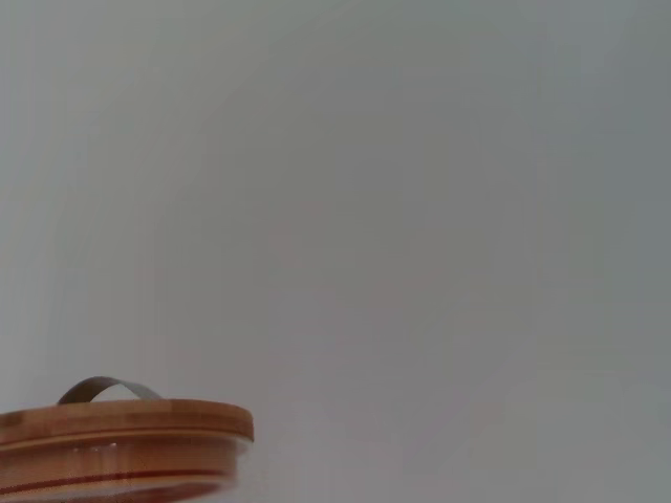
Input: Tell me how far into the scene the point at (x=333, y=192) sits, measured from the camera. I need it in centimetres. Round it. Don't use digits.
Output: Forty-five centimetres.
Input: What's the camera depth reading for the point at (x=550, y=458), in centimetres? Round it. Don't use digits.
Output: Forty-one centimetres.
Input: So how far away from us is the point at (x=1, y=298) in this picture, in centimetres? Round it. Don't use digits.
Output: Forty-four centimetres.
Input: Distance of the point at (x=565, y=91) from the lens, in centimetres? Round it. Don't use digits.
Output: Forty-five centimetres.
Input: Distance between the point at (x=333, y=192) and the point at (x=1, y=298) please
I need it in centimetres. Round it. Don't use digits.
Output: Twenty-four centimetres.
